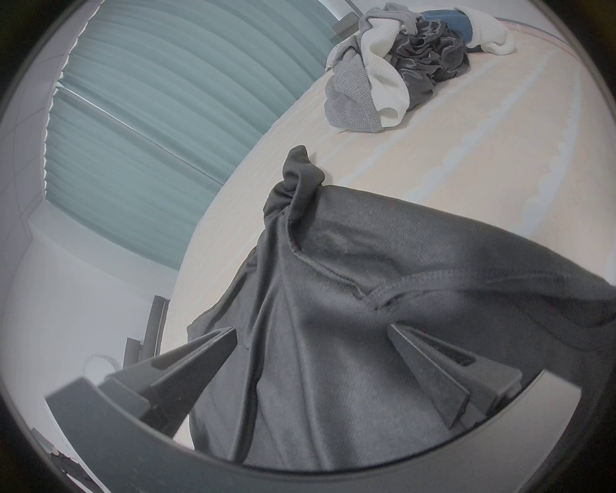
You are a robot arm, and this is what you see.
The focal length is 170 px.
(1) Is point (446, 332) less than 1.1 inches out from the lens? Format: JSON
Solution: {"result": false}
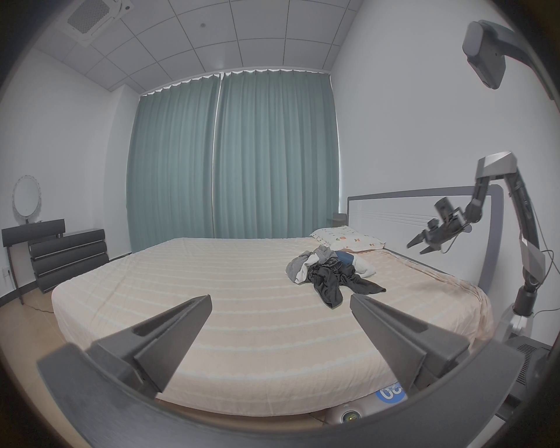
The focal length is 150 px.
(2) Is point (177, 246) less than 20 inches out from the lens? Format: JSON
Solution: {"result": false}
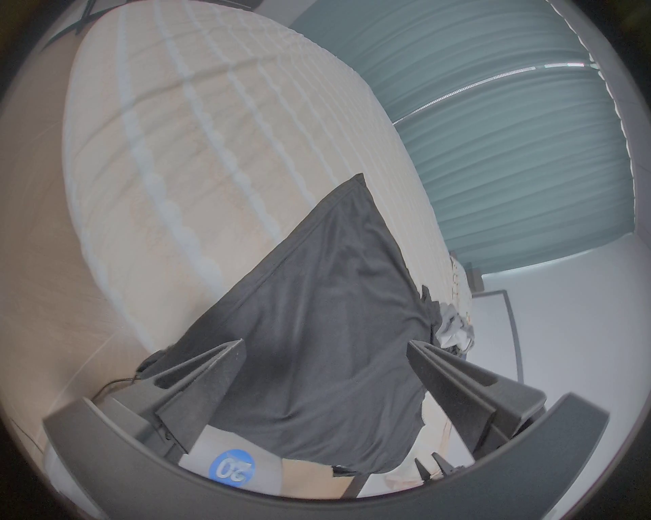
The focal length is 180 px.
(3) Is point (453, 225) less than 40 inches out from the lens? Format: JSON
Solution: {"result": false}
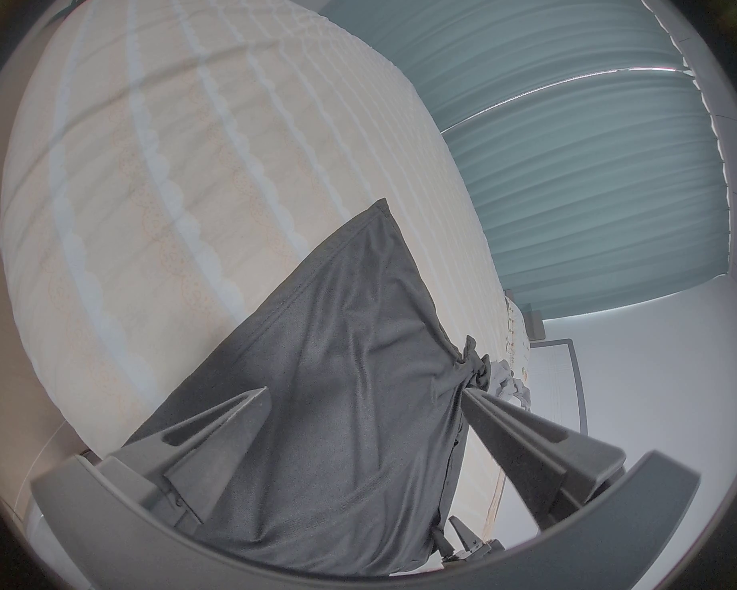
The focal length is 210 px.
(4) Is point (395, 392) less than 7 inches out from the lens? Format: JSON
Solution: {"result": false}
